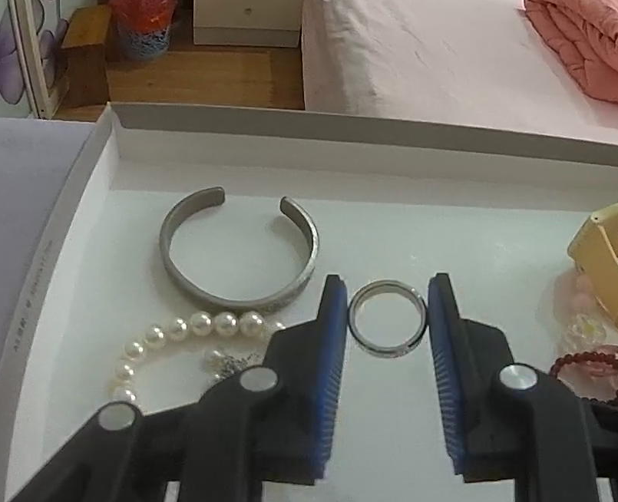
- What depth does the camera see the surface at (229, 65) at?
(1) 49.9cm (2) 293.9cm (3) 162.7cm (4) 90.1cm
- (3) 162.7cm
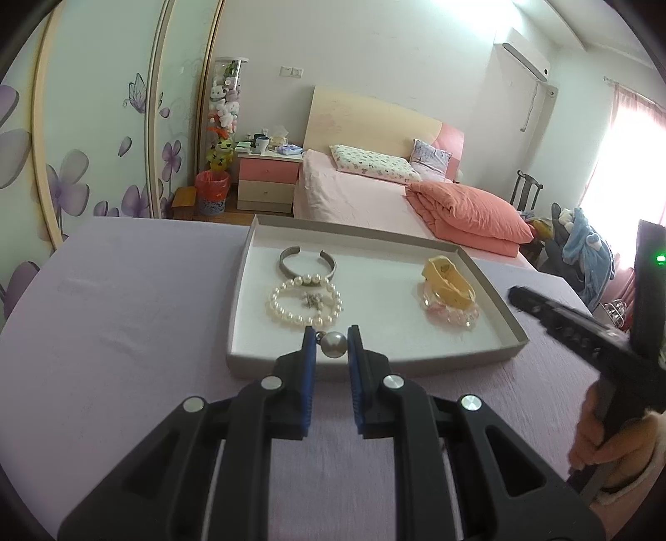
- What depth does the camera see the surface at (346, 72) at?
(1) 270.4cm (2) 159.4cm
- (2) 159.4cm
